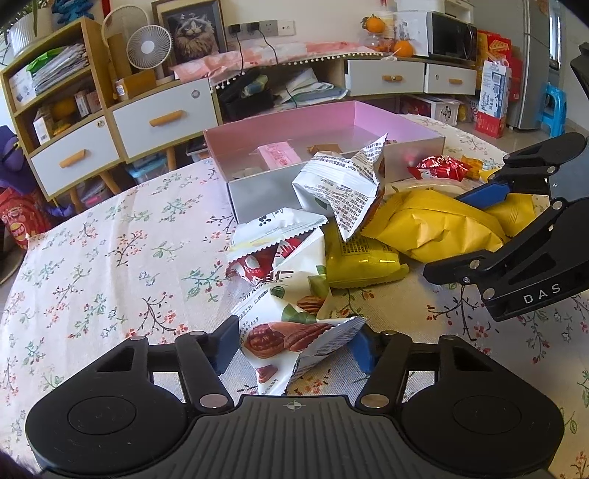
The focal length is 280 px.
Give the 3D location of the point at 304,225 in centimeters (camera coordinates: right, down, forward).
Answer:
(0.5, -1.8, 16.6)

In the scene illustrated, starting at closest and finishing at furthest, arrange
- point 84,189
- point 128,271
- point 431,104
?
point 128,271, point 84,189, point 431,104

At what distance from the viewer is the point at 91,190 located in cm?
87.3

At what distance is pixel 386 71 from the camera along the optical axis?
993 mm

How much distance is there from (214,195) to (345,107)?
26.8cm

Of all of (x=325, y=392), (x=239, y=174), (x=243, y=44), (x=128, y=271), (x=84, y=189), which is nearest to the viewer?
(x=325, y=392)

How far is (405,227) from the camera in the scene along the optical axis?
0.168 metres

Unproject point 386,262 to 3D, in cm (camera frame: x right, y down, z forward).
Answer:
(5.8, 0.5, 17.1)

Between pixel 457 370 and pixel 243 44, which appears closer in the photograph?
pixel 457 370

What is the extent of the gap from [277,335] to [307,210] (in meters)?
0.099

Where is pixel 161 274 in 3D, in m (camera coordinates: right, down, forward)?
(-0.117, 0.017, 0.219)

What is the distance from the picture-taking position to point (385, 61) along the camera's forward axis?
0.955 metres

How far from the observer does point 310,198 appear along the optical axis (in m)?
0.181

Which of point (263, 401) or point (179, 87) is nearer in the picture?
point (263, 401)

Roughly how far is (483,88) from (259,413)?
5.950 feet

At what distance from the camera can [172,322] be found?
0.597 feet

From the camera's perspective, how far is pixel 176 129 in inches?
33.96

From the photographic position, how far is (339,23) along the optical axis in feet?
3.333

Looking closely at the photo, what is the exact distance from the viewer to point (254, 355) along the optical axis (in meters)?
0.121

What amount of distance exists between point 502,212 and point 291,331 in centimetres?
20.5

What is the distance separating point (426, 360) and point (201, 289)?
168mm

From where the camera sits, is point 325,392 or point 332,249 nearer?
point 325,392

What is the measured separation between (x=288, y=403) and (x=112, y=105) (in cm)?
106.3
